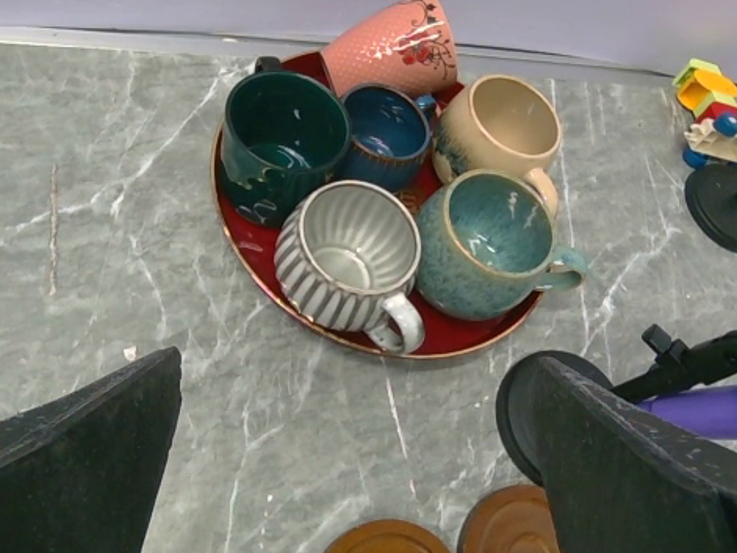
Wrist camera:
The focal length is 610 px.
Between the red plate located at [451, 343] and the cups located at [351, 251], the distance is 10.6 cm.
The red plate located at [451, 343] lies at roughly 47.6 cm from the camera.
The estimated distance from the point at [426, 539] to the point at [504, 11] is 52.2 cm.
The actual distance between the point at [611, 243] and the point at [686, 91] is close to 27.0 cm.
